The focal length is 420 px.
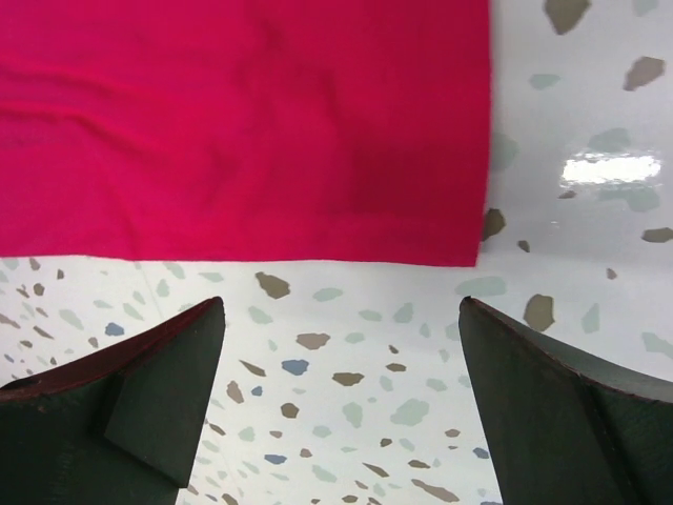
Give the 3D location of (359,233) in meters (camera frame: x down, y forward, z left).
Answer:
(-0.012, 0.185, -0.006)

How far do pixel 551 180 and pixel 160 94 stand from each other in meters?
0.166

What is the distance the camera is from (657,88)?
0.129 m

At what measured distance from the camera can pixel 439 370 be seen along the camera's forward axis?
0.213 metres

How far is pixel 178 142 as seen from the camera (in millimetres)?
191

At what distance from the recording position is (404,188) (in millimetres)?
169

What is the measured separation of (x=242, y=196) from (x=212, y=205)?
0.061 feet

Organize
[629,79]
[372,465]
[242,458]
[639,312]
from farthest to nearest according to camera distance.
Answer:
1. [242,458]
2. [372,465]
3. [639,312]
4. [629,79]

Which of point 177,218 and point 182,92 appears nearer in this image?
point 182,92

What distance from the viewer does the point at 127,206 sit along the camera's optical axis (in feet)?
0.719

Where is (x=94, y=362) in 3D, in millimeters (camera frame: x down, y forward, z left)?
(22, 88, 54)

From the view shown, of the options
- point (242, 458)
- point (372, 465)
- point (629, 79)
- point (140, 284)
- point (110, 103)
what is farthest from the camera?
point (242, 458)

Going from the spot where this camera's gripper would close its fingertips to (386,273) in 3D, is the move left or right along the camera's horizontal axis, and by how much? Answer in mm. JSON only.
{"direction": "right", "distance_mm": 21}

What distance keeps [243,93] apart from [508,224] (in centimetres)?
12.0

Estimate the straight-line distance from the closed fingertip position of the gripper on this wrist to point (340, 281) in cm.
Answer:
5.5

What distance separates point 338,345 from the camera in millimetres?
226

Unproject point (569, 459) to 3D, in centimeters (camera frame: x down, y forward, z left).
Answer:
(3.8, 7.7, -4.3)

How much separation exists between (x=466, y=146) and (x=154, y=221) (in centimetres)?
16.1

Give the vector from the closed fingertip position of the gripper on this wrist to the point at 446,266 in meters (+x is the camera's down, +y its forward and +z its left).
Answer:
(-0.015, 0.033, -0.046)

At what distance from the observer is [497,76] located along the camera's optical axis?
0.461 ft

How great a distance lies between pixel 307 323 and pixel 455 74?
0.141 m

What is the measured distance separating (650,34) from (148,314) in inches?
10.90

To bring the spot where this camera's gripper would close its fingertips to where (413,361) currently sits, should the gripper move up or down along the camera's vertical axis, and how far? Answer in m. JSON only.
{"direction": "down", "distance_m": 0.035}

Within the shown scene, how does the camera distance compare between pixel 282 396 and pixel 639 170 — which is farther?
pixel 282 396

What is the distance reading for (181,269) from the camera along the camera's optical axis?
23.3 cm

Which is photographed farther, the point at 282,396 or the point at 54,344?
the point at 54,344

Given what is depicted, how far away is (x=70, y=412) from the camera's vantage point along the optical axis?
66 mm
